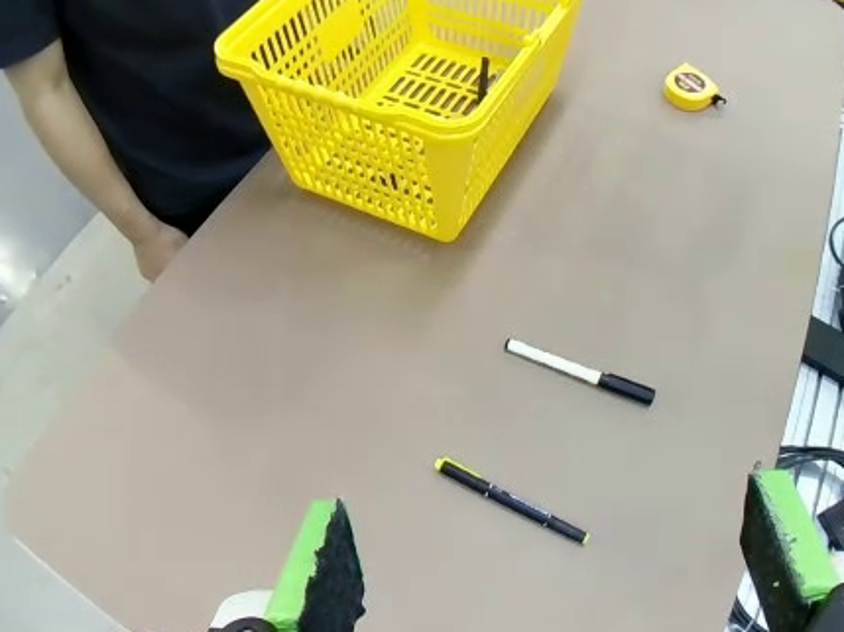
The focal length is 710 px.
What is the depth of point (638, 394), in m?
0.596
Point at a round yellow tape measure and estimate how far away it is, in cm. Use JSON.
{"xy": [687, 89], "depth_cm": 82.1}
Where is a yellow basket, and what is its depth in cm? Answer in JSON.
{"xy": [355, 62], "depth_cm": 75.8}
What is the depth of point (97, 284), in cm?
171.9
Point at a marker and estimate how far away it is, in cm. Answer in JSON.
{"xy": [447, 465], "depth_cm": 55.3}
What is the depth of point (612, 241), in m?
0.701
